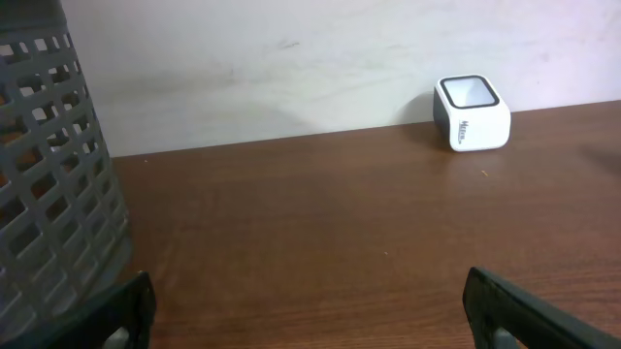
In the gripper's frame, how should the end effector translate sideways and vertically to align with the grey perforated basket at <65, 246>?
In the gripper's own frame, pointing the fingers straight at the grey perforated basket at <65, 246> calls for a shift of 20.9 cm to the left and 9.9 cm down.
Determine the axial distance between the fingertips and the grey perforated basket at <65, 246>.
14.0 cm more.
